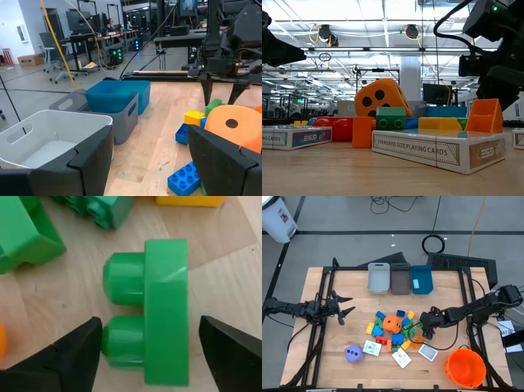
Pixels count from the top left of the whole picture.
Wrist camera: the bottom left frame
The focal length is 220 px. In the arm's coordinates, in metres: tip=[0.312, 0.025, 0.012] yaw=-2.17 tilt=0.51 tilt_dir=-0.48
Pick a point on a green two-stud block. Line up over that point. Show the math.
Green two-stud block: at (155, 309)
Going straight down, the gripper lands at: (150, 324)
Error right in the picture ≈ 0.002 m
Error up in the picture ≈ 0.006 m
Picture right, in the arm's axes = (cos(yaw), sin(yaw)) = (cos(-2.17), sin(-2.17)) = (-0.564, -0.826)
Picture up, in the arm's axes = (-sin(yaw), cos(yaw)) = (0.826, -0.564)
Move = error right × picture right + error up × picture up = 0.002 × (-0.564, -0.826) + 0.006 × (0.826, -0.564) = (0.004, -0.005) m
Target = tip + move = (0.312, 0.025) + (0.004, -0.005) = (0.316, 0.020) m
Length of the move = √(0.004² + (-0.005)²) = 0.006 m
Lined up to begin with (within 0.02 m)? 0.006 < 0.02, so yes
